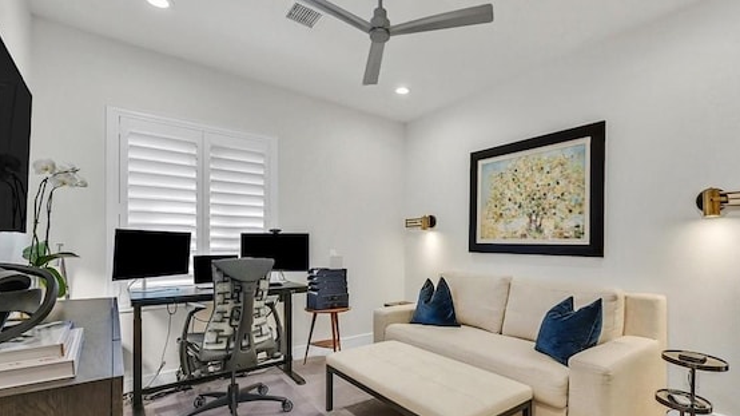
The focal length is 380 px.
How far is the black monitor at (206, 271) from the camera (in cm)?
322.5
